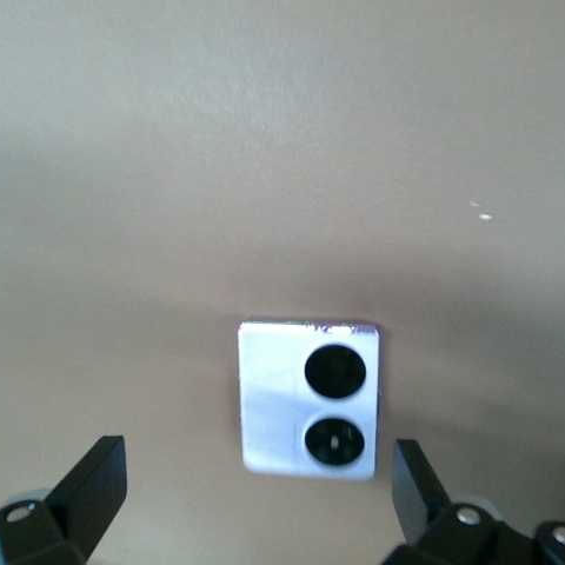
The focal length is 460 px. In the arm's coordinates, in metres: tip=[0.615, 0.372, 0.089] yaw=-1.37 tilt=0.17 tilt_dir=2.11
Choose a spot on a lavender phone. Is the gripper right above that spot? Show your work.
Lavender phone: pixel (308, 400)
Spot straight below the gripper: (294, 372)
Offset right in the image ≈ 0.008 m
Offset up in the image ≈ -0.016 m
Image right, in the arm's axes = (cos(yaw), sin(yaw)) = (cos(-1.37), sin(-1.37)) = (0.199, -0.980)
Image up, in the arm's axes = (-sin(yaw), cos(yaw)) = (0.980, 0.199)
Move = offset right × image right + offset up × image up = 0.008 × (0.199, -0.980) + (-0.016) × (0.980, 0.199) = (-0.014, -0.011) m
Target = tip + move = (0.615, 0.372) + (-0.014, -0.011) = (0.601, 0.361) m
Length of the move = √((-0.014)² + (-0.011)²) = 0.018 m
Lined up (within 0.02 m)? 0.018 < 0.02, so yes
